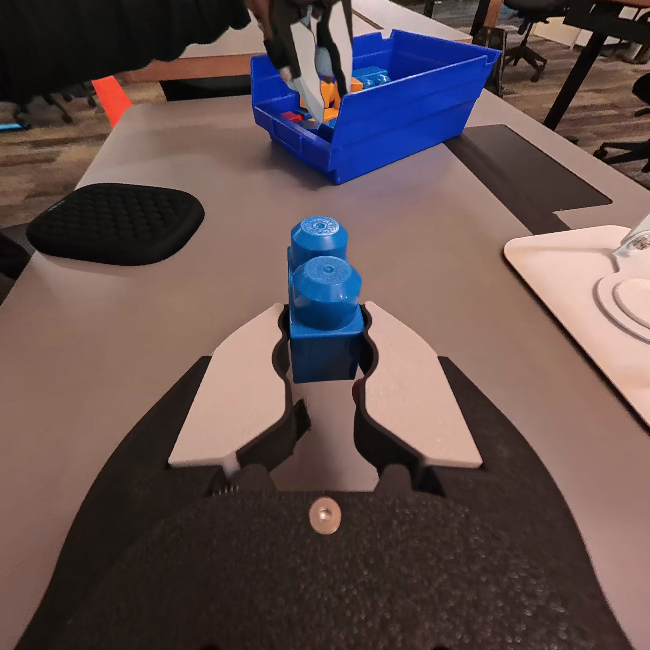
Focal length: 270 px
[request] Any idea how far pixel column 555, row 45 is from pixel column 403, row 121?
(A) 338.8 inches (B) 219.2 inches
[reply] B
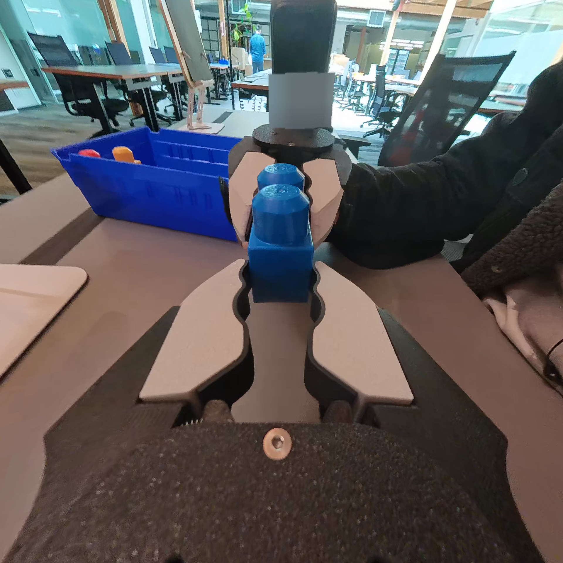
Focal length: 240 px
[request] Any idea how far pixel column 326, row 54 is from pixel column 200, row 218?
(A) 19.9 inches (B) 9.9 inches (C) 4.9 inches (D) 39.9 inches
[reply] B
